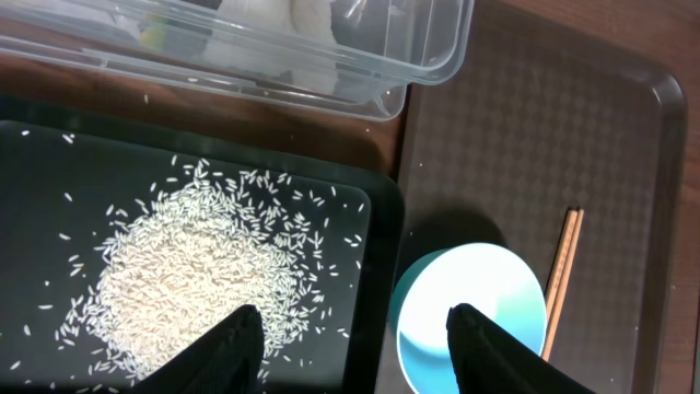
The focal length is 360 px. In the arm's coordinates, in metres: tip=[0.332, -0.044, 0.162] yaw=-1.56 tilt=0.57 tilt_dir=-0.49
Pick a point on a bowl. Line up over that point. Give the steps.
Bowl: pixel (475, 274)
Spot straight below the gripper: (281, 251)
Offset right in the image ≈ 0.149 m
Offset up in the image ≈ -0.019 m
Image right, in the arm's axes = (cos(yaw), sin(yaw)) = (cos(-1.56), sin(-1.56)) = (0.011, -1.000)
Image up, in the arm's axes = (-sin(yaw), cos(yaw)) = (1.000, 0.011)
Move = offset right * image right + offset up * image up = 0.149 * (0.011, -1.000) + (-0.019) * (1.000, 0.011) = (-0.017, -0.149) m
Goal = tip + move = (0.332, -0.044) + (-0.017, -0.149) = (0.315, -0.193) m
Distance to move = sqrt((-0.017)^2 + (-0.149)^2) = 0.150 m
Already lined up (within 0.02 m)? 0.150 >= 0.02, so no
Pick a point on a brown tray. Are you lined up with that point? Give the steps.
Brown tray: pixel (548, 132)
Spot straight below the gripper: (281, 251)
Offset right in the image ≈ 0.238 m
Offset up in the image ≈ 0.103 m
Image right, in the arm's axes = (cos(yaw), sin(yaw)) = (cos(-1.56), sin(-1.56)) = (0.011, -1.000)
Image up, in the arm's axes = (-sin(yaw), cos(yaw)) = (1.000, 0.011)
Move = offset right * image right + offset up * image up = 0.238 * (0.011, -1.000) + 0.103 * (1.000, 0.011) = (0.106, -0.237) m
Goal = tip + move = (0.332, -0.044) + (0.106, -0.237) = (0.438, -0.281) m
Distance to move = sqrt(0.106^2 + (-0.237)^2) = 0.260 m
Lined up (within 0.02 m)? 0.260 >= 0.02, so no
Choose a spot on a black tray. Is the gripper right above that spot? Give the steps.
Black tray: pixel (103, 169)
Spot straight below the gripper: (281, 251)
Offset right in the image ≈ -0.113 m
Offset up in the image ≈ 0.055 m
Image right, in the arm's axes = (cos(yaw), sin(yaw)) = (cos(-1.56), sin(-1.56)) = (0.011, -1.000)
Image up, in the arm's axes = (-sin(yaw), cos(yaw)) = (1.000, 0.011)
Move = offset right * image right + offset up * image up = -0.113 * (0.011, -1.000) + 0.055 * (1.000, 0.011) = (0.054, 0.114) m
Goal = tip + move = (0.332, -0.044) + (0.054, 0.114) = (0.386, 0.070) m
Distance to move = sqrt(0.054^2 + 0.114^2) = 0.126 m
Lined up (within 0.02 m)? 0.126 >= 0.02, so no
